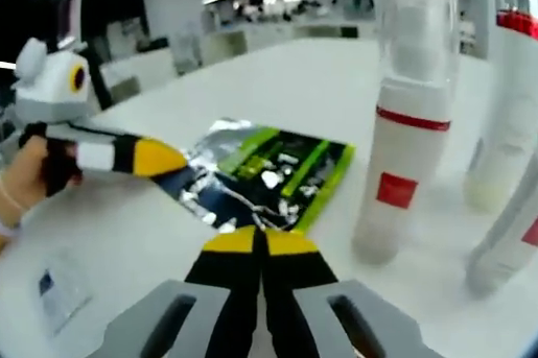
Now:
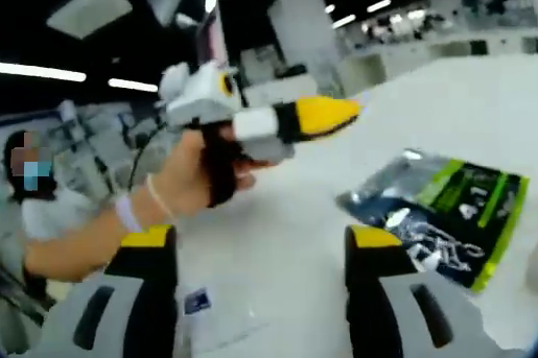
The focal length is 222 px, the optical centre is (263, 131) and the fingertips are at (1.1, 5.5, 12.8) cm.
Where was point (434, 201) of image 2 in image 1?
[236, 169]
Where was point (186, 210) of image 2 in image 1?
[32, 203]
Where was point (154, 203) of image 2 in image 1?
[6, 200]
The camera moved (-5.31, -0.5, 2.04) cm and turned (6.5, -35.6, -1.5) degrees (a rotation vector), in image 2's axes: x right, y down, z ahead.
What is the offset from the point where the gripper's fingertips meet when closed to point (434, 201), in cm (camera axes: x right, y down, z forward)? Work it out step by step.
Match in image 1: (236, 169)
Lens distortion: too large to triangulate
Estimated depth ~ 13.4 cm
Right of the camera ~ 13.8 cm
Down from the camera ~ 5.7 cm
From the fingertips = (right, down, depth) - fingertips = (13.8, 5.7, 13.4) - (1.1, 5.5, 12.8) = (12.7, 0.2, 0.6) cm
Between the fingers? no
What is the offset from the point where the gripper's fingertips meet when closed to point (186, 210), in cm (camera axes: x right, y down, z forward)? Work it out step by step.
Match in image 1: (32, 203)
Lens distortion: too large to triangulate
Estimated depth ~ 20.6 cm
Right of the camera ~ -7.8 cm
Down from the camera ~ 8.0 cm
From the fingertips = (right, down, depth) - fingertips = (-7.8, 8.0, 20.6) - (1.1, 5.5, 12.8) = (-8.9, 2.5, 7.8) cm
Between the fingers? no
